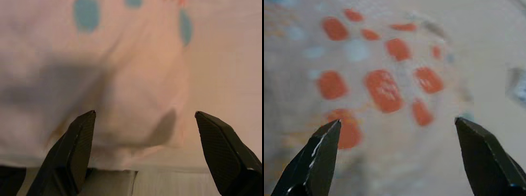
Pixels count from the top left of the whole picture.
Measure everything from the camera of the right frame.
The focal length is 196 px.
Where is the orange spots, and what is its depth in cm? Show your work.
Location: (382, 89)
Endpoints: (373, 70), (394, 111)
Size in the image = sqrt((394 - 373)^2 + (111 - 70)^2) = 46 px
Physical size ≈ 4.5 cm
Depth = focal length * physical size / size in the image = 196 * 4.5 / 46 = 19.2 cm
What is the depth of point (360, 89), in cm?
18.3
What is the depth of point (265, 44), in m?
0.20
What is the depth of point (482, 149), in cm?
8.1
